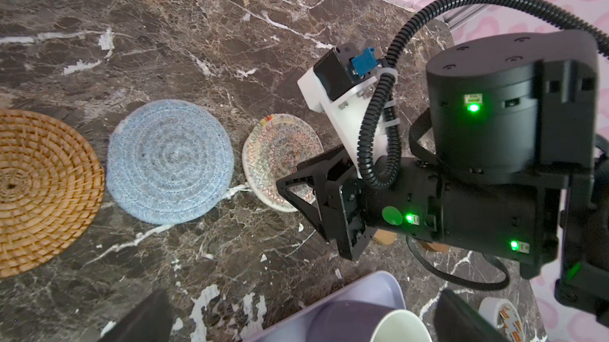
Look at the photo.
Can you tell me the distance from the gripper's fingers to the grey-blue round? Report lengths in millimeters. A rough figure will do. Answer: roughly 201 mm
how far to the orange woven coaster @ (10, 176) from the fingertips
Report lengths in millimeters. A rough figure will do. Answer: approx 223 mm
